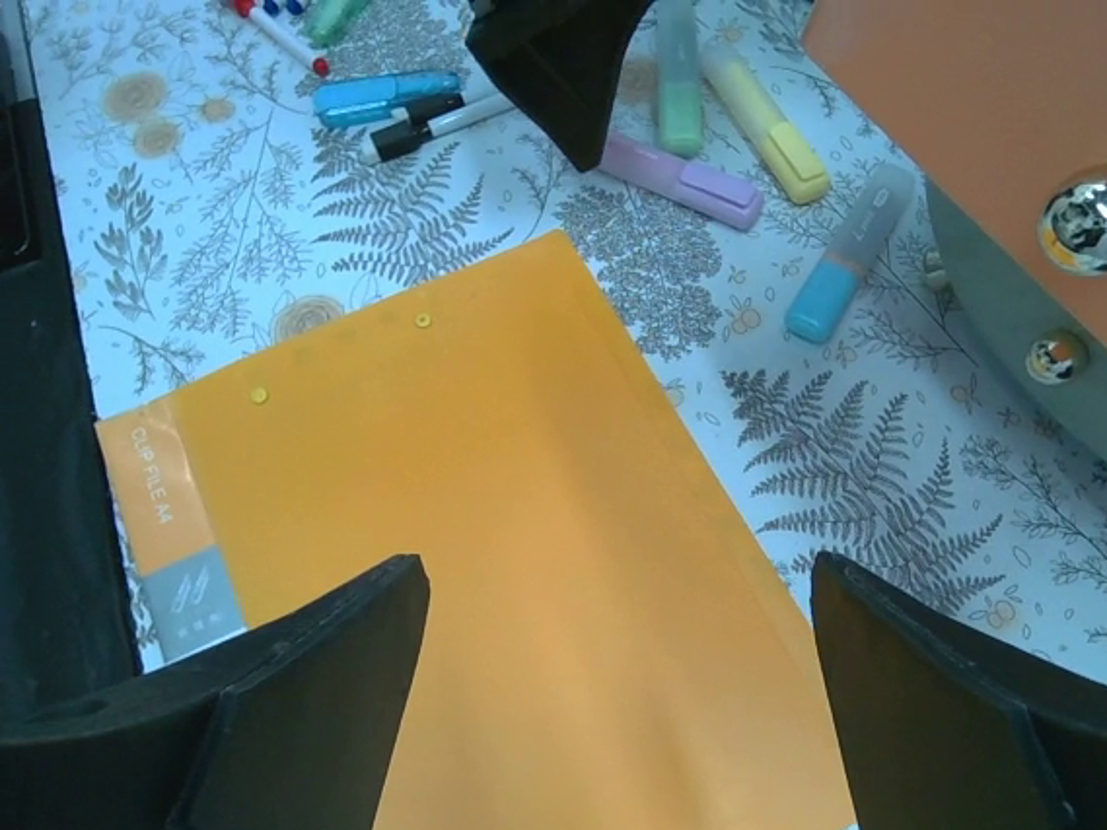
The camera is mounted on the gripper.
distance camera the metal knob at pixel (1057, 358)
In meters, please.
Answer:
0.304 meters
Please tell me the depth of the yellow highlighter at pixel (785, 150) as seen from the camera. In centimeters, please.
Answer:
40.6 centimeters
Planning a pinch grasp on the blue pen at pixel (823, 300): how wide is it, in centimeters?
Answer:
2.4 centimeters
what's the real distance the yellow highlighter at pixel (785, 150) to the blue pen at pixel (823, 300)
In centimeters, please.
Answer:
9.5 centimeters
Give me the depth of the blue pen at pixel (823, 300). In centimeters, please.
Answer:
37.2 centimeters
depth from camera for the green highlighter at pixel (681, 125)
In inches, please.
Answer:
16.3 inches
